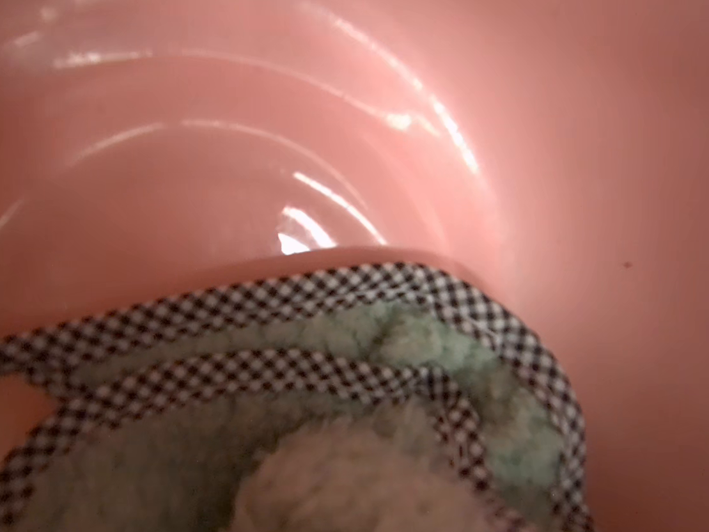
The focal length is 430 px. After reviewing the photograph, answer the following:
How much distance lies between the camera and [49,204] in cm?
7.5

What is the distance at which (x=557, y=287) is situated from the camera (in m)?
0.09

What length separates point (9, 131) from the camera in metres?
0.07

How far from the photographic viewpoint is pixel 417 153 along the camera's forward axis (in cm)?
8.5

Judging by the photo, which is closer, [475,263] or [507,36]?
[507,36]

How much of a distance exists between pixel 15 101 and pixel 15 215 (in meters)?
0.02

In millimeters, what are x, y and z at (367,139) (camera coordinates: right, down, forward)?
(2, -23, 84)

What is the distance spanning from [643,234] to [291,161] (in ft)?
0.20

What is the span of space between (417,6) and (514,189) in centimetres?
3.5

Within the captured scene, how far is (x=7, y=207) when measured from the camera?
73 mm

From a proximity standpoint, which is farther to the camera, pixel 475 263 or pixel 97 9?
pixel 475 263

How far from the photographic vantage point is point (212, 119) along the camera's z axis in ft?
0.26

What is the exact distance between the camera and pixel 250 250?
0.09 metres

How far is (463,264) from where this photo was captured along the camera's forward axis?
9.0cm

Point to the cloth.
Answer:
(316, 476)

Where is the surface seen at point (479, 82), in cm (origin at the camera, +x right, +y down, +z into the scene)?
(2.1, -2.9, 7.6)

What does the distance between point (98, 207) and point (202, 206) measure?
0.02 m

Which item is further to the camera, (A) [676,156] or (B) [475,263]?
(B) [475,263]
